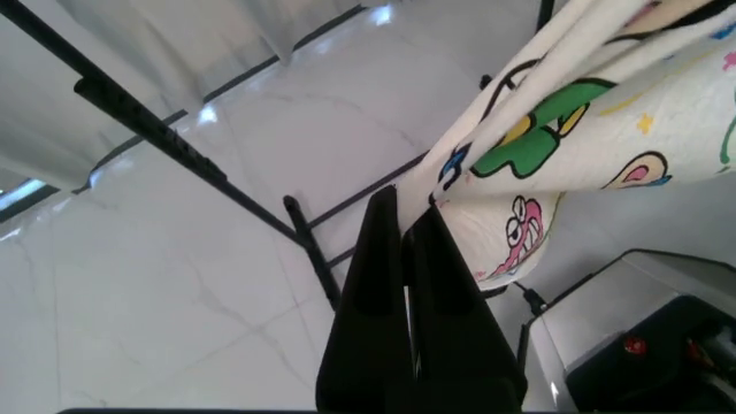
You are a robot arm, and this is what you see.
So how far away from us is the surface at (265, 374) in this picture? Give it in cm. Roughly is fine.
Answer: 100 cm
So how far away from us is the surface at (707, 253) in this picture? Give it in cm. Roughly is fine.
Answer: 87 cm
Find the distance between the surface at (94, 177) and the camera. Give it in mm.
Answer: 1420 mm
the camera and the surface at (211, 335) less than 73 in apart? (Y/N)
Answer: Y
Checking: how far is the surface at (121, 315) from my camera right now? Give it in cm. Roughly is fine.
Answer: 117 cm
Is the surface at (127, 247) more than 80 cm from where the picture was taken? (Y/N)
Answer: Y
